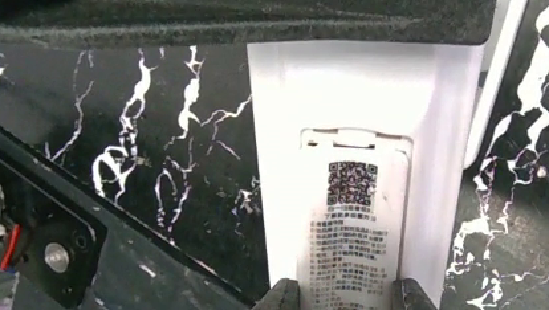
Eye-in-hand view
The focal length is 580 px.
Question: Find the depth of the spot at pixel (535, 229).
Answer: 10 in.

Question: The spot at pixel (371, 175) is how far from the camera?
Answer: 5 in.

Question: Estimate the distance between the camera and the spot at pixel (316, 149).
Answer: 5 in.

Question: Which is nearer to the camera, would you say: the spot at pixel (528, 298) or the spot at pixel (190, 268)?
Answer: The spot at pixel (528, 298).

Question: What's the camera depth reading for the spot at pixel (452, 115)?
Answer: 5 in.

